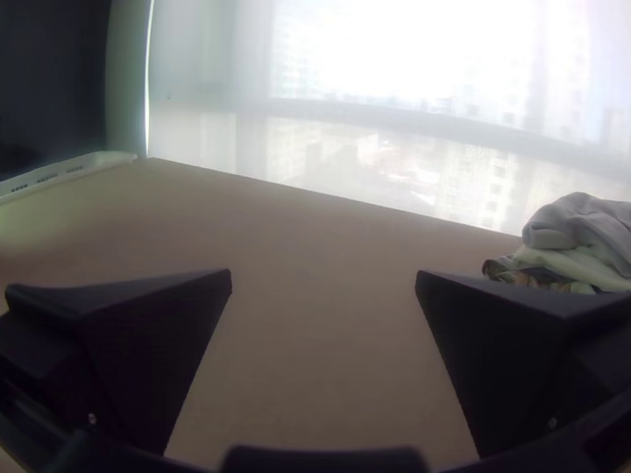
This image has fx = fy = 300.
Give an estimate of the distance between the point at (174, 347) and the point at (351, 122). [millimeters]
792 mm.

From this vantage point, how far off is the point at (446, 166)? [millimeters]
690 mm.

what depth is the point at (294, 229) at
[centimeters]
45.7 cm.

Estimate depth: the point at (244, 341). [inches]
10.0 in.

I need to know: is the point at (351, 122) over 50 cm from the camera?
Yes.

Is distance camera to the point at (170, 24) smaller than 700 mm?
No.

